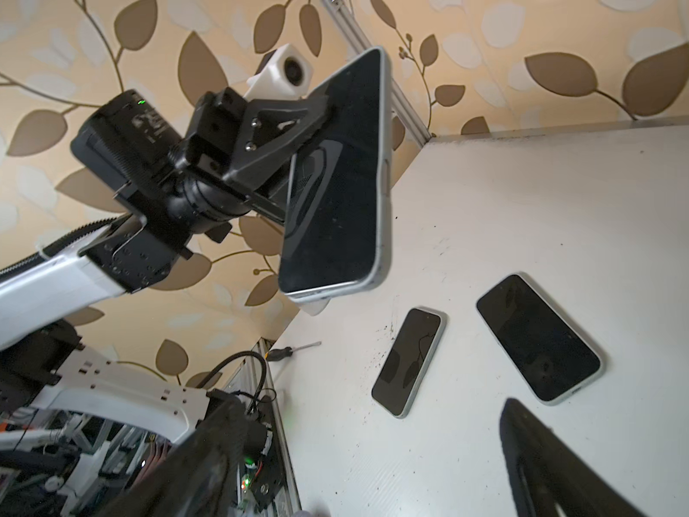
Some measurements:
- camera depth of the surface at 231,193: 9.1in
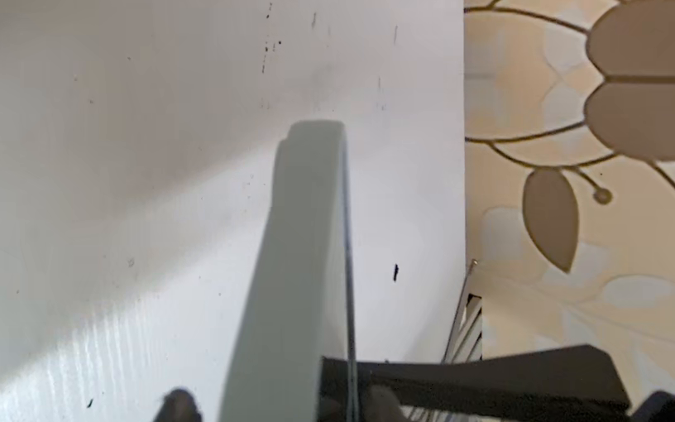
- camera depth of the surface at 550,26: 23.0in
